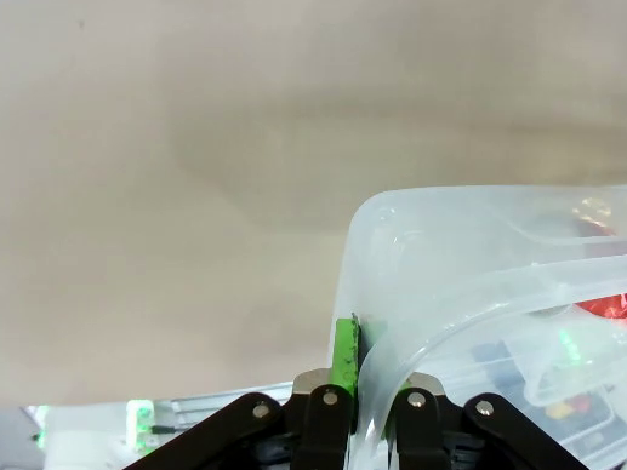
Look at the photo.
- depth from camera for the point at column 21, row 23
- Depth: 218 millimetres.
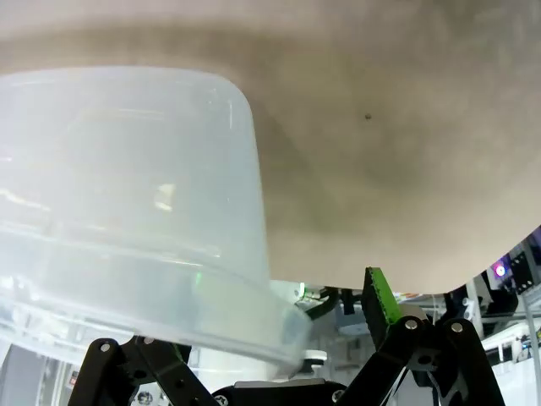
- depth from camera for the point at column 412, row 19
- Depth: 87 millimetres.
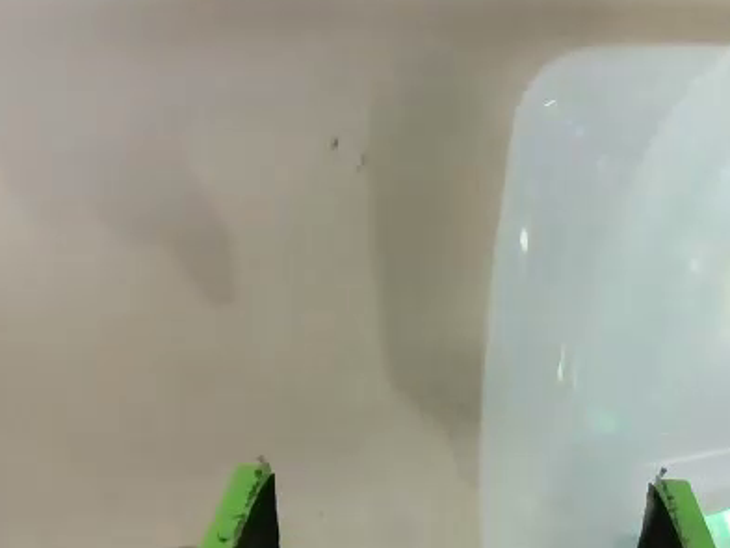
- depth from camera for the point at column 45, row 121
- Depth: 157 millimetres.
